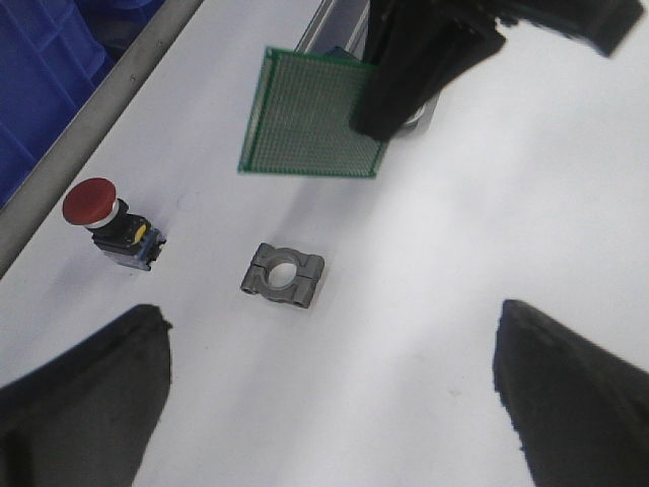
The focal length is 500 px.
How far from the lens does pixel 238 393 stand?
32.4 centimetres

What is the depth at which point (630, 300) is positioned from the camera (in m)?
0.30

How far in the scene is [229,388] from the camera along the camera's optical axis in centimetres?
32.7

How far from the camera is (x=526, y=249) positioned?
1.096 ft

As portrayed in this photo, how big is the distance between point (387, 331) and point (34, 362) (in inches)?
10.25

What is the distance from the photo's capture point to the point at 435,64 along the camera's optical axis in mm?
227

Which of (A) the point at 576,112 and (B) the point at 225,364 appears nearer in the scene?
(B) the point at 225,364

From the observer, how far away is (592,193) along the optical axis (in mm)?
346

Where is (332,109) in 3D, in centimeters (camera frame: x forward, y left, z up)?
(23.0, -0.3, 5.2)

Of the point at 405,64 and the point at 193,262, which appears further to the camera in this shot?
the point at 193,262

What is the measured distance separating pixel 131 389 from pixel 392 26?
7.42 inches

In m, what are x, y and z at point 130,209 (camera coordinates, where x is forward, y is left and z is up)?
(0.434, 0.169, 0.010)

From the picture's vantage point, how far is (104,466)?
0.08 meters

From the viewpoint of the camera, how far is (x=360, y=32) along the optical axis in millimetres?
495

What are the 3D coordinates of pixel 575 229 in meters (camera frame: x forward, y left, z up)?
(0.334, -0.167, -0.006)

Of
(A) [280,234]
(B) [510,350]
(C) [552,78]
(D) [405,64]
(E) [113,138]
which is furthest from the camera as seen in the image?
(E) [113,138]

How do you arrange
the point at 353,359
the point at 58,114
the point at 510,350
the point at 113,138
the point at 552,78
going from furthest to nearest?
the point at 113,138
the point at 58,114
the point at 552,78
the point at 353,359
the point at 510,350

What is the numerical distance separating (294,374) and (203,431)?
0.07m

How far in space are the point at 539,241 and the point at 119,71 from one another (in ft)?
1.39

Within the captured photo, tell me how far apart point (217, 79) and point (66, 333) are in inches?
10.90

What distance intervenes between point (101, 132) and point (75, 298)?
0.18m

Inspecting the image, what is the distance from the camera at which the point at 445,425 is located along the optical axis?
287 mm

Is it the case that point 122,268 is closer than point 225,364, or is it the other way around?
point 225,364
